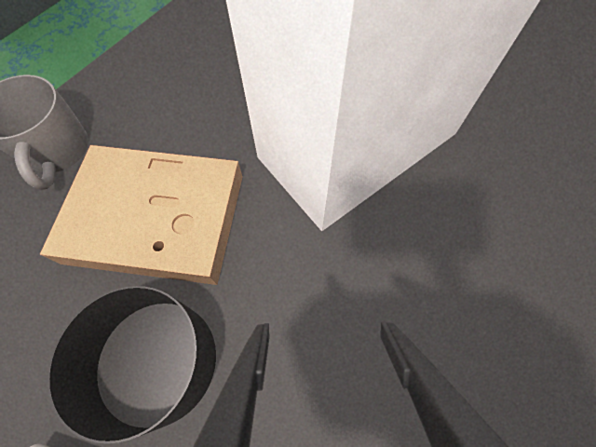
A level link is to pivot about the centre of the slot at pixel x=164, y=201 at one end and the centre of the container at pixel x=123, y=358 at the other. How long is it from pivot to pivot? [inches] 5.1
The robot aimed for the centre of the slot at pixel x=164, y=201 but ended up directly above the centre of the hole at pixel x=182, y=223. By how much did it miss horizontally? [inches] 1.2
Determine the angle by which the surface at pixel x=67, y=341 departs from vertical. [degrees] 0
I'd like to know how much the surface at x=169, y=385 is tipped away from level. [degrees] 0
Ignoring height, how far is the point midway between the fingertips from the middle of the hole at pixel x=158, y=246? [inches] 6.0
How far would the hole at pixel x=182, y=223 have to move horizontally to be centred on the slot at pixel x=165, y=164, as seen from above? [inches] 2.6
